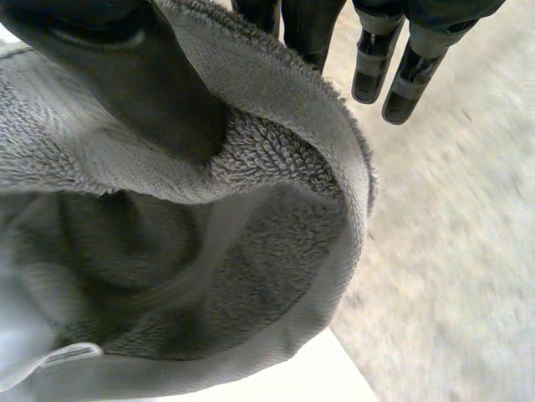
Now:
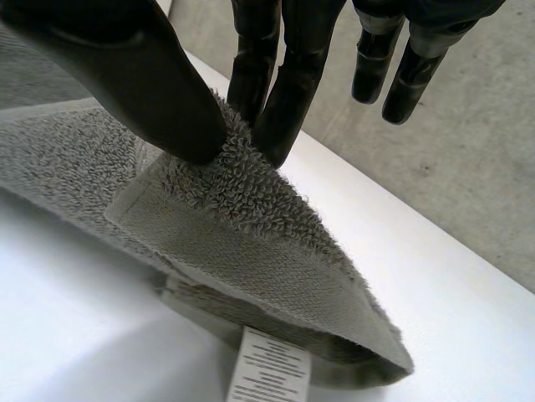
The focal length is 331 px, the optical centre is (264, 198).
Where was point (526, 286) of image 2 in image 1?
out of view
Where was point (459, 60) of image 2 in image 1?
[414, 209]
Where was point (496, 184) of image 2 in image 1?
[418, 340]
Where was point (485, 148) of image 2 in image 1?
[416, 301]
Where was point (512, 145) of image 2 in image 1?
[441, 307]
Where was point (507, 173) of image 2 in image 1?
[430, 333]
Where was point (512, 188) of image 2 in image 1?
[430, 350]
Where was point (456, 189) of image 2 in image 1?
[379, 331]
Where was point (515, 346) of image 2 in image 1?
out of view
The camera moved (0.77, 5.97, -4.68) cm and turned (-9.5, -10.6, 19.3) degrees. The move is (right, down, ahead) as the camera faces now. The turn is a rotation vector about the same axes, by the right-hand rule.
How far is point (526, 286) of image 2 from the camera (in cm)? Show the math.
Same point in image 1: out of view, so can't triangulate
Depth by eye ≈ 55.5 cm
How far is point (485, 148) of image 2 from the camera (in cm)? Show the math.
Same point in image 1: (416, 301)
Lens distortion: small
Corrected for the turn = (416, 301) rotated by (9.5, 10.6, -19.3) degrees = (512, 182)
Parallax in y = 182 − 148 = 34 px
Pixels from centre = 182 − 198 = -16 px
Depth = (focal length × move down − pixels from centre × move ahead) ÷ parallax = (331 × 5.97 − (-16) × (-4.68)) ÷ 34 = (1976.07 − 74.88) ÷ 34 = 1901.19 ÷ 34 = 55.9 cm
